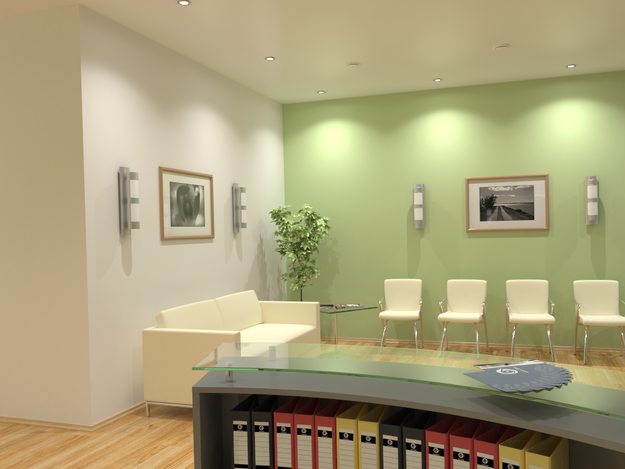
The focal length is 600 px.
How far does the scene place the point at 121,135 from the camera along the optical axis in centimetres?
511

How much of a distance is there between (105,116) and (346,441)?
4.00 metres

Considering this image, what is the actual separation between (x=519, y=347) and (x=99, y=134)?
552 cm

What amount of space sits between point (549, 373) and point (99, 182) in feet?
13.4

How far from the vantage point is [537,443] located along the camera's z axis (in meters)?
1.60

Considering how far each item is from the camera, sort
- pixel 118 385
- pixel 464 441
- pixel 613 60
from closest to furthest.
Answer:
1. pixel 464 441
2. pixel 118 385
3. pixel 613 60

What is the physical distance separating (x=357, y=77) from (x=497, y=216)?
2.48 meters

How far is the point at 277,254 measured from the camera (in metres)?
8.25

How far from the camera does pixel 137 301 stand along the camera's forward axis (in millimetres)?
5273

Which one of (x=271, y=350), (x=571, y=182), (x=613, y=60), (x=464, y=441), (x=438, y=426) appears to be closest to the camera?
(x=464, y=441)

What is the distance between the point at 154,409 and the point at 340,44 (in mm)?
3823

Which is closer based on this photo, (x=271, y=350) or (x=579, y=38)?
(x=271, y=350)

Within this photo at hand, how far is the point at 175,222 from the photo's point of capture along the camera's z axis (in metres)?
5.87

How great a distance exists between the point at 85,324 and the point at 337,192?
14.3ft

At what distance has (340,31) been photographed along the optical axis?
18.0 feet

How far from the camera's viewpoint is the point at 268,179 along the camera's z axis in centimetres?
802

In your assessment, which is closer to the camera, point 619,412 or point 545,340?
point 619,412

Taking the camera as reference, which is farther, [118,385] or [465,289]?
[465,289]

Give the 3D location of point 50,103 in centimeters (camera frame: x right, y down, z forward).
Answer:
(-208, -104, 477)

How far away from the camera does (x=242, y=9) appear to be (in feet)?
16.0

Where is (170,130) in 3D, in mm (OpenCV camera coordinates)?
(-1381, -1008, 5824)

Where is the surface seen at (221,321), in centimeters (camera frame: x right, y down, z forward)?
(-90, 86, 587)

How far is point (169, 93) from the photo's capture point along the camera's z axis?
19.1 ft
